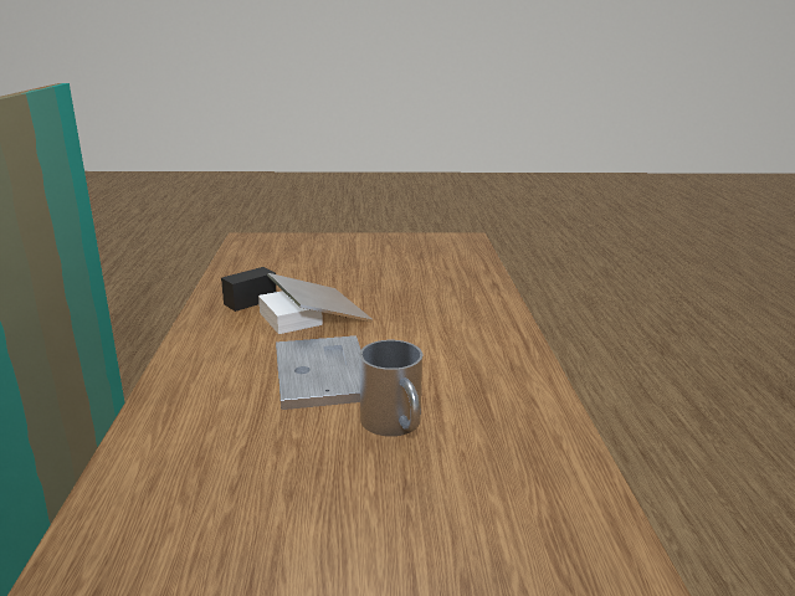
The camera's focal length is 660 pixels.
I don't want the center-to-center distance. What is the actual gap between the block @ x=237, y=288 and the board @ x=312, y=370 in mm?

~154 millimetres.

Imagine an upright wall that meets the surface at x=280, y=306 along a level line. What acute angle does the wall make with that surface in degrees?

~89°.

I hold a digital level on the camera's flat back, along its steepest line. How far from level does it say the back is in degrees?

~67°.

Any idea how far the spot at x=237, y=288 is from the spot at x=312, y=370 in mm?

~254 millimetres.

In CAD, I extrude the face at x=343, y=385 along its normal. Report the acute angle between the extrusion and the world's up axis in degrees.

~0°.

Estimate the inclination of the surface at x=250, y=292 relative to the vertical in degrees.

~0°.

